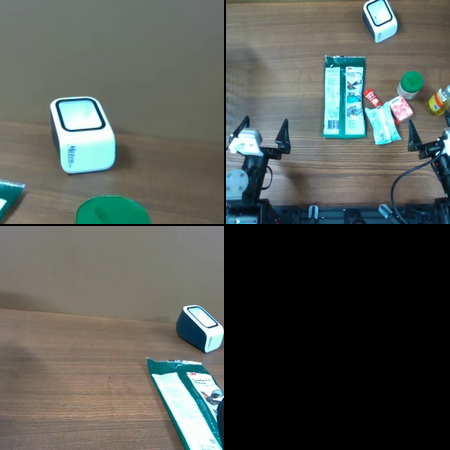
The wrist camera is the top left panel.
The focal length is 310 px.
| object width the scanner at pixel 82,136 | 3.7 inches. |
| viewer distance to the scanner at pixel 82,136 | 19.2 inches. |
